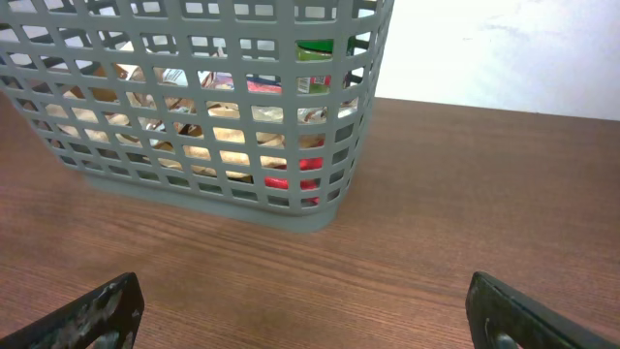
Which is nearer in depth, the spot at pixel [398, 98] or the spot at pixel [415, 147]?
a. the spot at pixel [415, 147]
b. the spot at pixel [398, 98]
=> a
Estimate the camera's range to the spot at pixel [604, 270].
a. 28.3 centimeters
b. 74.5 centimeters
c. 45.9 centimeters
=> a
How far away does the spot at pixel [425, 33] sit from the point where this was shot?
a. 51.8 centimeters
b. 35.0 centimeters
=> a
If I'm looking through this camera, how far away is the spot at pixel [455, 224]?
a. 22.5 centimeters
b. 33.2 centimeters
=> b
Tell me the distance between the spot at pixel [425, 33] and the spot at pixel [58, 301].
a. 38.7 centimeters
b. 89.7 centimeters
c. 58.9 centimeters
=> c
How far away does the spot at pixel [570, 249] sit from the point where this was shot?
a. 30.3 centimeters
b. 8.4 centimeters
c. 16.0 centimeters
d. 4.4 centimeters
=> a
